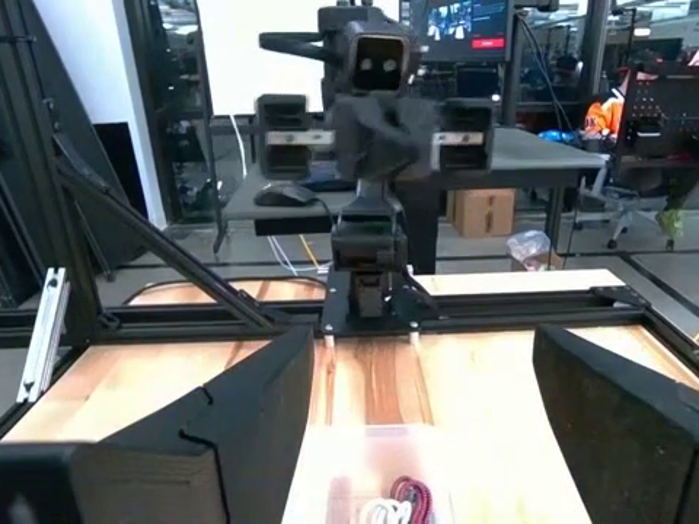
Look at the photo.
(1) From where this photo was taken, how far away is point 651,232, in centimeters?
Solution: 321.1 cm
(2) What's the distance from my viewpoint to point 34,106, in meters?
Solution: 0.514 m
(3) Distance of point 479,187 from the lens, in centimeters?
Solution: 94.7 cm
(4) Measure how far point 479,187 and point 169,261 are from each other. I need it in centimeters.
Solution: 62.5 cm
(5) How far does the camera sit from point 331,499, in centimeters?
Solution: 38.2 cm
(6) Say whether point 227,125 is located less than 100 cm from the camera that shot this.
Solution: No
